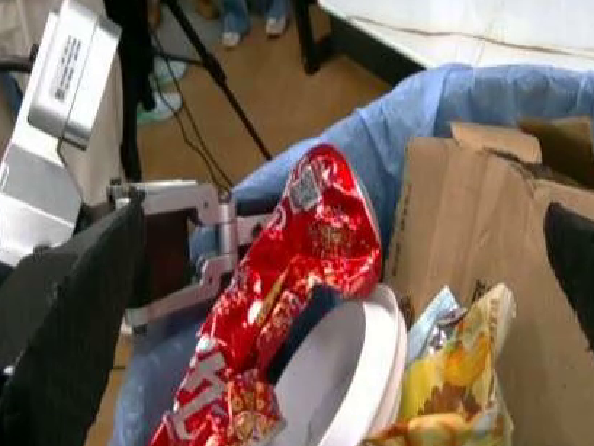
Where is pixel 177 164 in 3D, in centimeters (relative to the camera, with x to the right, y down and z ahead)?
(-48.9, -17.9, 191.1)

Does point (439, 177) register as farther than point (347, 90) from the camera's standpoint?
No

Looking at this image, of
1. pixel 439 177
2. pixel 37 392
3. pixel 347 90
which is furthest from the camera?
pixel 347 90

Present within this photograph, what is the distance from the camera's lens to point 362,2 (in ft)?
1.77

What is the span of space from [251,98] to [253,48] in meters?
0.40

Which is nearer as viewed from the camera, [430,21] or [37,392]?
[37,392]

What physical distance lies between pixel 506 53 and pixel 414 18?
111 mm

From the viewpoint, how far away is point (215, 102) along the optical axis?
7.094 feet

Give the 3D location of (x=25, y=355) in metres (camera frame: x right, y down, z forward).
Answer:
(-0.041, 0.015, 0.070)

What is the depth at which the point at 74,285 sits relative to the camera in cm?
8.5

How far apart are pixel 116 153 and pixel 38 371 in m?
1.08

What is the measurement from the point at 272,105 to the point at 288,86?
13.0 cm

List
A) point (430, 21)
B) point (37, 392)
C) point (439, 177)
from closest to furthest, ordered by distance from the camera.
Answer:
point (37, 392), point (439, 177), point (430, 21)

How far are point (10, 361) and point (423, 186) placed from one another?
0.601ft

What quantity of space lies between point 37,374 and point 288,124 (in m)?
1.88

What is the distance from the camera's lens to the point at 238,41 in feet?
8.23

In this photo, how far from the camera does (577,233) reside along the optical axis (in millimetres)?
105

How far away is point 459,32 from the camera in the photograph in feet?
1.47

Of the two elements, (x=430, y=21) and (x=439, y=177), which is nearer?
(x=439, y=177)

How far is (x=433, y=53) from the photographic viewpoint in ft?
1.43

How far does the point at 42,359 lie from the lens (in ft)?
0.24

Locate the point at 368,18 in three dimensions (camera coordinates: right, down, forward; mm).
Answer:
(77, -169, 512)

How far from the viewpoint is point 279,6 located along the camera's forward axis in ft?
7.66
